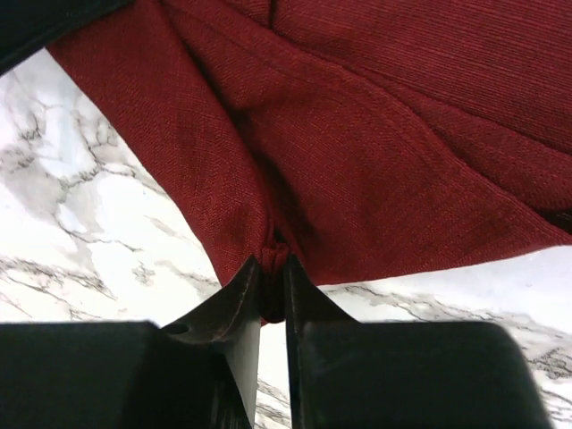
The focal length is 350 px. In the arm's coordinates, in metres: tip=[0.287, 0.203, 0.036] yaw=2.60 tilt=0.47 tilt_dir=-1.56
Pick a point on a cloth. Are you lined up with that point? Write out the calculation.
Cloth: at (376, 138)
Spot straight below the gripper: (287, 236)
Error right in the picture ≈ 0.036 m
Error up in the picture ≈ 0.052 m
Picture right, in the arm's axes = (cos(yaw), sin(yaw)) = (cos(2.60), sin(2.60)) = (-0.857, 0.516)
Picture up, in the arm's axes = (-sin(yaw), cos(yaw)) = (-0.516, -0.857)
Move = error right · picture right + error up · picture up = 0.036 · (-0.857, 0.516) + 0.052 · (-0.516, -0.857) = (-0.058, -0.026) m
New position = tip + move = (0.287, 0.203) + (-0.058, -0.026) = (0.229, 0.177) m
Distance to move = √((-0.058)² + (-0.026)²) = 0.064 m
Lined up (within 0.02 m)? 0.064 ≥ 0.02, so no
